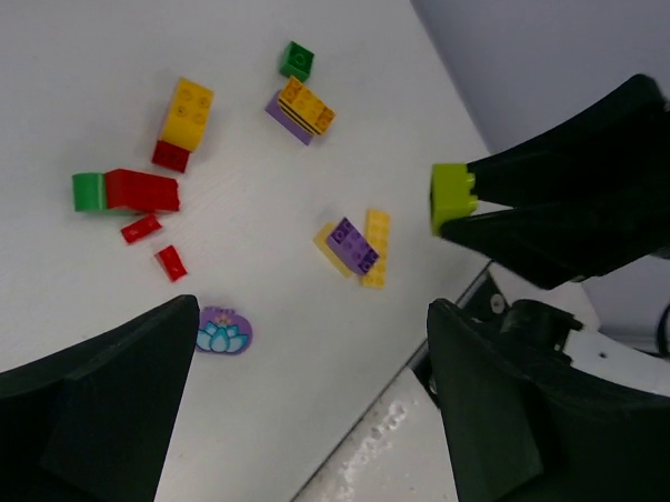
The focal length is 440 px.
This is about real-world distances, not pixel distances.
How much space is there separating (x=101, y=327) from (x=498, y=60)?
0.63 m

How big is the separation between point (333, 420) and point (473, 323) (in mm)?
404

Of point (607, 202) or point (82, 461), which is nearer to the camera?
point (82, 461)

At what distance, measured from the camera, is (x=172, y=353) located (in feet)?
0.41

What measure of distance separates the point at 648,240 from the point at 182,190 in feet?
1.22

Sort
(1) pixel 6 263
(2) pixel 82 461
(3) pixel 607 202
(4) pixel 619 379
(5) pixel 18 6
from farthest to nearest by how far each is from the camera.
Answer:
(4) pixel 619 379
(5) pixel 18 6
(1) pixel 6 263
(3) pixel 607 202
(2) pixel 82 461

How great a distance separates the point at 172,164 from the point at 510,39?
1.658 feet

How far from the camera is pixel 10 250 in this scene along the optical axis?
1.117ft

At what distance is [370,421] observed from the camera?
507mm

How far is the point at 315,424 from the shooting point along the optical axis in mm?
468

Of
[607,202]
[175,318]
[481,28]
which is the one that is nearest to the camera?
[175,318]

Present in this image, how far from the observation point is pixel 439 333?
0.13 meters

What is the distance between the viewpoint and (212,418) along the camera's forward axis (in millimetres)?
410

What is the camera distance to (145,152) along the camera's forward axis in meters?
0.41

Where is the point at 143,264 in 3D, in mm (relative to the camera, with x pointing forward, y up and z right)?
(394, -13, -175)

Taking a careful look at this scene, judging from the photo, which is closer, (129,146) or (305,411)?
(129,146)

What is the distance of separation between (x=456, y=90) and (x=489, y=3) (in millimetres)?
120

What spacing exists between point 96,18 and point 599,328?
0.90 m

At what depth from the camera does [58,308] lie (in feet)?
1.16

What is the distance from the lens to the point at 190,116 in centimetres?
37.7

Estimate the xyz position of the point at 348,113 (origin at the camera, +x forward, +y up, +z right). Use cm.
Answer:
(54.6, 17.2, 1.7)

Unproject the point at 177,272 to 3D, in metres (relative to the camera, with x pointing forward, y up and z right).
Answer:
(0.402, -0.020, -0.147)

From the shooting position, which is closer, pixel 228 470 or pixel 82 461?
pixel 82 461
